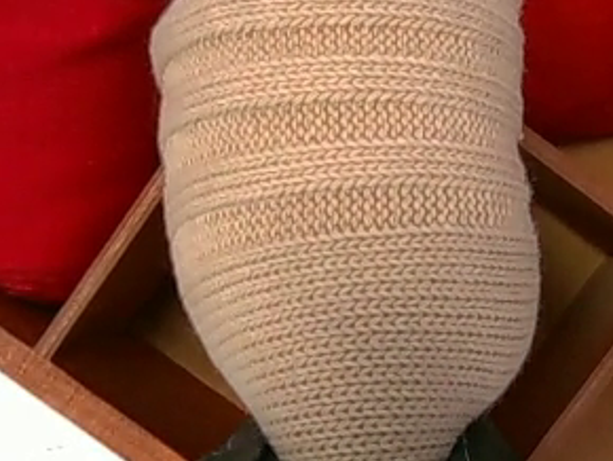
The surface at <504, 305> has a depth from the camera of eleven centimetres.
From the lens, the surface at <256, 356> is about eleven centimetres away.
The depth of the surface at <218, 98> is eleven centimetres.
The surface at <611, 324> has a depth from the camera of fifteen centimetres.
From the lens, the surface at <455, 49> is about eleven centimetres away.
